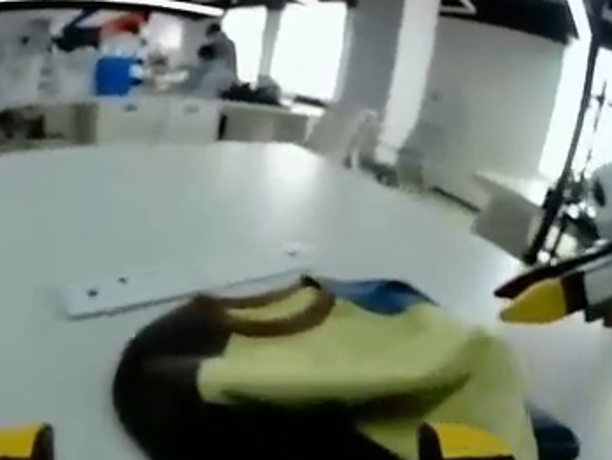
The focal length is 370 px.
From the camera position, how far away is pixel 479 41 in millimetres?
4140

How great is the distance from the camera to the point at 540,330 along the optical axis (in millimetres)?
415

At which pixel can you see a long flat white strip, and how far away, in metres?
(167,283), 0.316 metres

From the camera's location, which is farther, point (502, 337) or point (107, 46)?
point (107, 46)

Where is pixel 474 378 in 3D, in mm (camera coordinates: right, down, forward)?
(90, 72, 168)

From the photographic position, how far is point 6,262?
275mm

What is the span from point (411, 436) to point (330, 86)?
5.190 metres

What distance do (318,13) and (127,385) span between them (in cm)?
576.7

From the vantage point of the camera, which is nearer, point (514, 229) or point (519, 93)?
point (514, 229)

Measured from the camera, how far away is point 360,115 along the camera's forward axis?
2.469 meters

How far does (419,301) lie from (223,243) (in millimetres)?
226

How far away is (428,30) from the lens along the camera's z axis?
402.5 cm

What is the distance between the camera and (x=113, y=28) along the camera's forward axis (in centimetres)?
467.1

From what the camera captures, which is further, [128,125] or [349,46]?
[349,46]

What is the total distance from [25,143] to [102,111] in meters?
2.242

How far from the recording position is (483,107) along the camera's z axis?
4264 millimetres

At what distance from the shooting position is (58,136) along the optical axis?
3.394m

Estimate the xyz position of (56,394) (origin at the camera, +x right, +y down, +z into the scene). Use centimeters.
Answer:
(-14.9, 9.9, 17.4)
